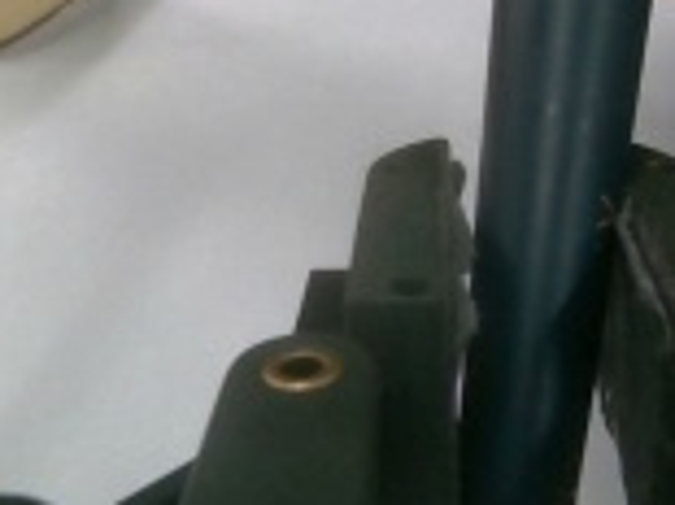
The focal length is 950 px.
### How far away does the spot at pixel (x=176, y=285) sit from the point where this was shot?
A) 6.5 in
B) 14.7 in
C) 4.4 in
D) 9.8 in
D)

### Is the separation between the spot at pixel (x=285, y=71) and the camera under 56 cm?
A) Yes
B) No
A)

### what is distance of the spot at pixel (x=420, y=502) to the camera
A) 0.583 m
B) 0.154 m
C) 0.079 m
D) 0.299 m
C)

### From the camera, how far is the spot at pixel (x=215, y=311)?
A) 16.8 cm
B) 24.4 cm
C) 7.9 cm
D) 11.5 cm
B)

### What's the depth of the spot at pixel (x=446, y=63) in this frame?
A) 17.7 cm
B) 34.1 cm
B)

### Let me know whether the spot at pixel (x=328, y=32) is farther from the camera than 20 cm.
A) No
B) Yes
B)

